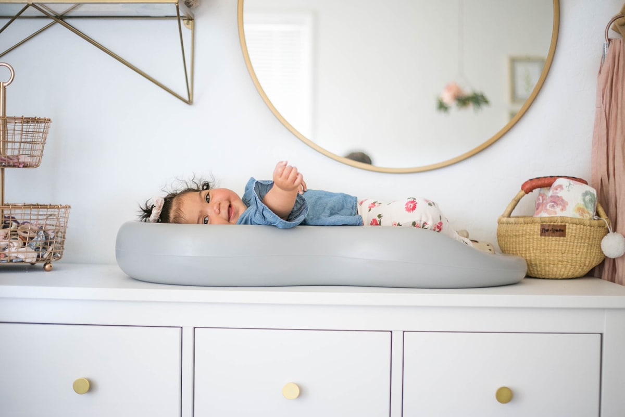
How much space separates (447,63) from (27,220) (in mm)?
1450

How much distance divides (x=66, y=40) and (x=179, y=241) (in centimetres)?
102

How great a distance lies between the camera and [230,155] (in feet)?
5.53

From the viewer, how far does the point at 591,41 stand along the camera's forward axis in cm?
164

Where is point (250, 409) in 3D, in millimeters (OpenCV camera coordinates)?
(-142, 462, 1106)

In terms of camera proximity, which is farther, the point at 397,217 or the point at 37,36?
the point at 37,36

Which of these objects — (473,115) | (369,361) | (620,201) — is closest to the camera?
(369,361)

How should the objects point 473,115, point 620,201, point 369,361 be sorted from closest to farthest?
1. point 369,361
2. point 620,201
3. point 473,115

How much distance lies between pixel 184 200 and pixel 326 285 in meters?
0.57

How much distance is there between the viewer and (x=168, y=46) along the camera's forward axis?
1.68m

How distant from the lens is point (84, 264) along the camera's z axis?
165cm

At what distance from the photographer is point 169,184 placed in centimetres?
168

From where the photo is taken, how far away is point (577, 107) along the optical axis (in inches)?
64.9

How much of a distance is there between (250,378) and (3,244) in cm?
81

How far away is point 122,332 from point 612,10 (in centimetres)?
182

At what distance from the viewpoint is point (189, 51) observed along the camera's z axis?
1669 mm

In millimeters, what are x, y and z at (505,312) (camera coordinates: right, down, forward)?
(444, 239, 1108)

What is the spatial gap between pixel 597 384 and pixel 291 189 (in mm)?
848

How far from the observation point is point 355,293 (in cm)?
109

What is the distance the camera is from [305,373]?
1.11 meters

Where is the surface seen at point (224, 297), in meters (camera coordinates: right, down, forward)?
(-0.20, 0.20, 1.09)
